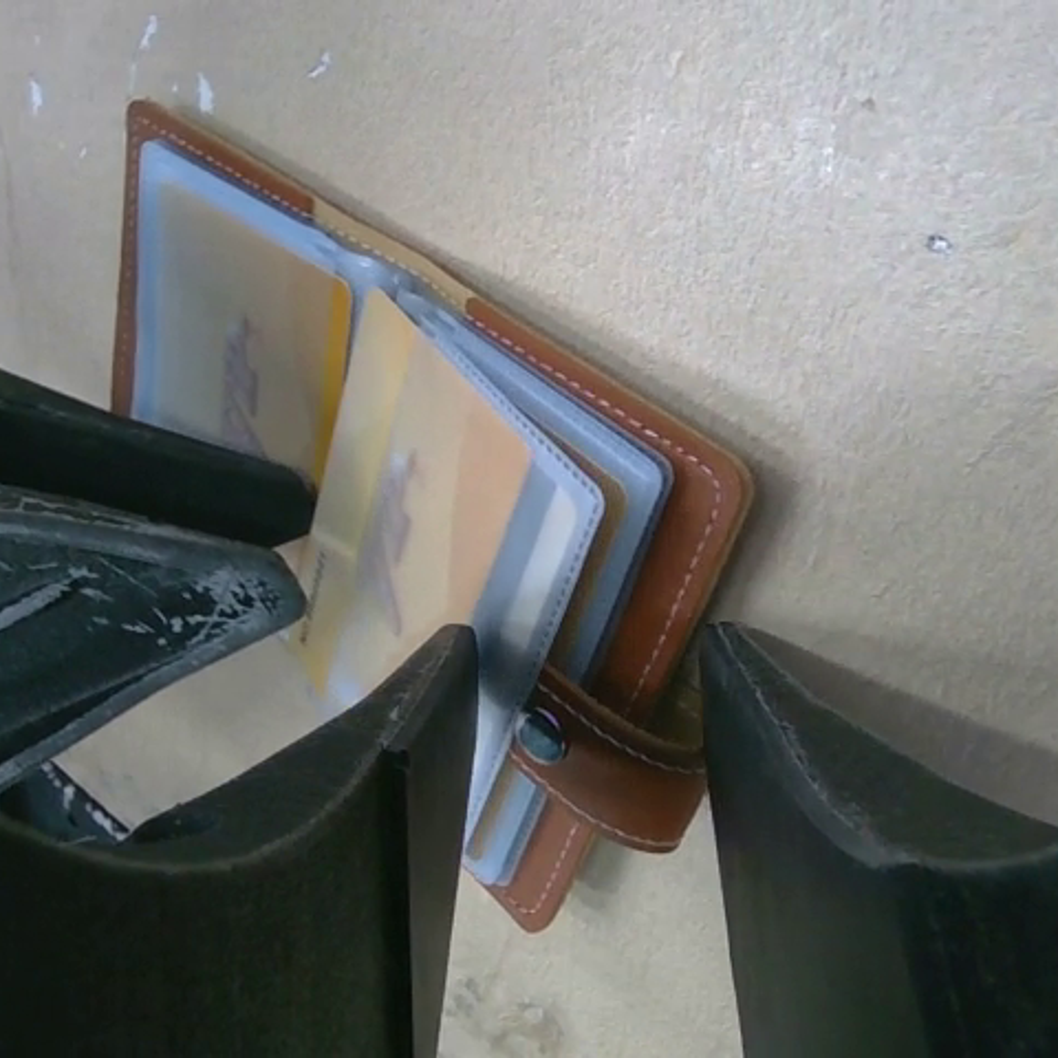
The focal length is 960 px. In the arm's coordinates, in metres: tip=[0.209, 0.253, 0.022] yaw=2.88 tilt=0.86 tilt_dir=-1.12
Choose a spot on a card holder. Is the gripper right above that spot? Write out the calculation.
Card holder: at (616, 770)
Where the gripper would land: (594, 639)
Error right in the image: about 0.005 m
Error up in the image: about -0.022 m
Image right, in the arm's axes = (cos(yaw), sin(yaw)) = (cos(2.88), sin(2.88)) = (-0.966, 0.259)
Image up, in the arm's axes = (-sin(yaw), cos(yaw)) = (-0.259, -0.966)
Move = error right * image right + error up * image up = 0.005 * (-0.966, 0.259) + (-0.022) * (-0.259, -0.966) = (0.001, 0.023) m
Target = tip + move = (0.209, 0.253) + (0.001, 0.023) = (0.210, 0.276) m
Distance to move = sqrt(0.001^2 + 0.023^2) = 0.023 m
Lined up (within 0.02 m)? 0.023 >= 0.02, so no
